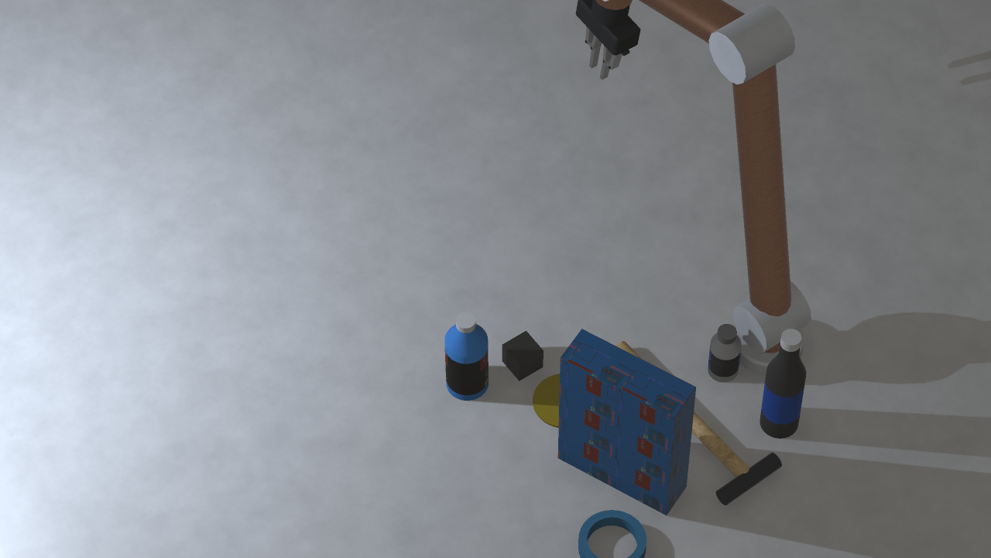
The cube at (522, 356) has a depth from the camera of 4.21 metres.
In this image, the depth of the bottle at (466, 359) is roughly 4.12 metres.
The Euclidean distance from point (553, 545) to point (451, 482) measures 0.19 metres.
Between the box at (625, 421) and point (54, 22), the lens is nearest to the box at (625, 421).
